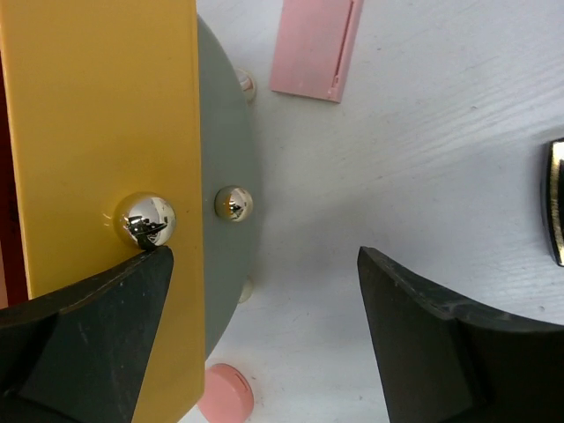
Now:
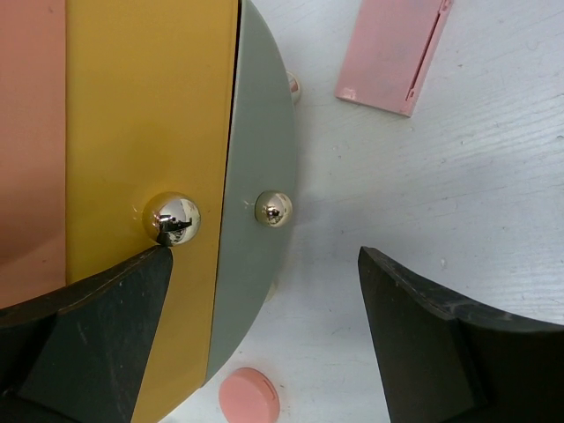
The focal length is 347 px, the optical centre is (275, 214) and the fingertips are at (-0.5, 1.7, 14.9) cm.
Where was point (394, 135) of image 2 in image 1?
[327, 121]
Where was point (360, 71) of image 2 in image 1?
[290, 64]
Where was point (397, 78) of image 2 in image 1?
[322, 67]
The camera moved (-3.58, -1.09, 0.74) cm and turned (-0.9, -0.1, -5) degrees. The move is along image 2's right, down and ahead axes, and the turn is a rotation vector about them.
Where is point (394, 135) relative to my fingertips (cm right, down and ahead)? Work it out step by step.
Same point in image 1: (327, 121)
Lens distortion: small
Without the rotation = (327, 121) rotated by (0.9, 0.1, 5) degrees = (336, 120)
Parallax in x = 336 - 394 = -58 px
Pixels from centre = 336 - 275 = 61 px
Depth = (focal length * move right - pixels from centre * move ahead) / parallax = (347 * (-3.58) - 61 * 0.74) / (-58) = (-1242.26 - 45.14) / (-58) = -1287.4 / (-58) = 22.2 cm
Right of the camera = (x - centre x) * depth / focal length = (394 - 275) * 22.2 / 347 = 7.6 cm
Down from the camera = (y - centre y) * depth / focal length = (135 - 214) * 22.2 / 347 = -5.1 cm
From the fingertips = (right, down, depth) - fingertips = (7.6, -5.1, 22.2) - (-0.5, 1.7, 14.9) = (8.1, -6.8, 7.3) cm
Between the fingers? no
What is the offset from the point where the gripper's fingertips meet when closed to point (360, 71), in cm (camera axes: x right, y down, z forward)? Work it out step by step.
Same point in image 1: (290, 64)
Lens distortion: small
Without the rotation = (290, 64) rotated by (0.9, 0.1, 5) degrees = (304, 59)
Parallax in x = 304 - 360 = -56 px
Pixels from centre = 304 - 275 = 29 px
Depth = (focal length * move right - pixels from centre * move ahead) / parallax = (347 * (-3.58) - 29 * 0.74) / (-56) = (-1242.26 - 21.46) / (-56) = -1263.72 / (-56) = 22.6 cm
Right of the camera = (x - centre x) * depth / focal length = (360 - 275) * 22.6 / 347 = 5.5 cm
Down from the camera = (y - centre y) * depth / focal length = (71 - 214) * 22.6 / 347 = -9.3 cm
From the fingertips = (right, down, depth) - fingertips = (5.5, -9.3, 22.6) - (-0.5, 1.7, 14.9) = (6.0, -11.0, 7.7) cm
Between the fingers? no
